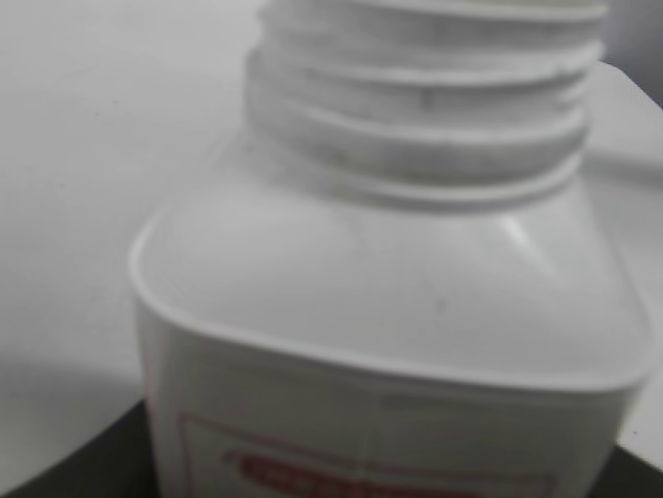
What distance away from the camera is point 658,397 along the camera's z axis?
0.164 meters

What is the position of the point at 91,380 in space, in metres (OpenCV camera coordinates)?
(-0.071, 0.044, 0.152)

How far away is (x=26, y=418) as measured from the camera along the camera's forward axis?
141 millimetres

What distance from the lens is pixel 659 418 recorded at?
0.158m

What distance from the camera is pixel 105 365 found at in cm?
15.6

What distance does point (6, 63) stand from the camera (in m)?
0.284

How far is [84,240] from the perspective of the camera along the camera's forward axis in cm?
19.0

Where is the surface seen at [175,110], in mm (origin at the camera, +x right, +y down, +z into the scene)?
(-84, -65, 274)

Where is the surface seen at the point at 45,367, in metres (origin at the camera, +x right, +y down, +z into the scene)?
(-0.085, 0.040, 0.153)

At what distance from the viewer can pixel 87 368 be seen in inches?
6.07

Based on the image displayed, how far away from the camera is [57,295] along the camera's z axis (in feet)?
0.561

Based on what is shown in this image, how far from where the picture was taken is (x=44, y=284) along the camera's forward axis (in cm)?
17.3
